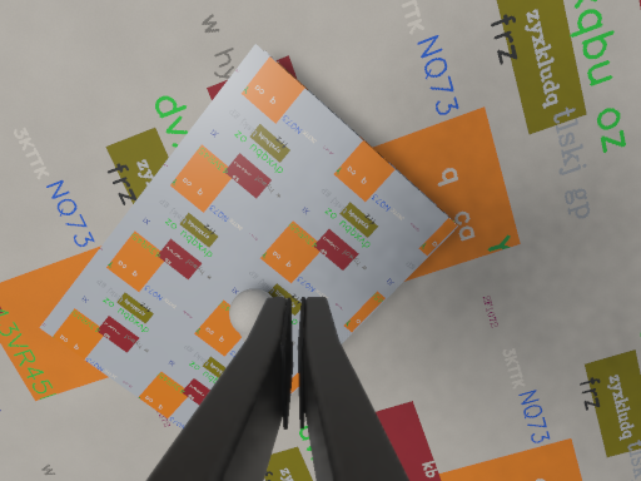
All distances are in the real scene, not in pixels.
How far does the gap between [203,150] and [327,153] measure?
0.056m

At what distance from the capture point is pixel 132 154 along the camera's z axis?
24.5 centimetres

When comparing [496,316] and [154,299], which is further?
[496,316]

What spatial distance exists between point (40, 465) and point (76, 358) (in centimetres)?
8.4

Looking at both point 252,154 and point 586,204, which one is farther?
point 586,204

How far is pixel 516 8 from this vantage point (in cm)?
22.1

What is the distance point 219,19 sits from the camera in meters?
0.226

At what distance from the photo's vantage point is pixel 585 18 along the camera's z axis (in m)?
0.221

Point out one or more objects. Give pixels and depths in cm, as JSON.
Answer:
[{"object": "book", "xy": [241, 229], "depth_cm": 22.5}]

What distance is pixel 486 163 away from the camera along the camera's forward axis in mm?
241

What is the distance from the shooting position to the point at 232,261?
23.0 centimetres

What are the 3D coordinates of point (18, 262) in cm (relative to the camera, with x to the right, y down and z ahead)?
(-16.8, 1.2, 26.4)

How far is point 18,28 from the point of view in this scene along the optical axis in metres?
0.230

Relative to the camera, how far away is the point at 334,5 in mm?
223

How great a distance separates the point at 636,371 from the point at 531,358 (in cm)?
6.0

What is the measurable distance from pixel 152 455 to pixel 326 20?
0.271 m

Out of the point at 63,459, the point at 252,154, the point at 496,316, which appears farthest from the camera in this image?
the point at 63,459

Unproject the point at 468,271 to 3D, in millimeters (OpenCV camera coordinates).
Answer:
(80, 17, 258)
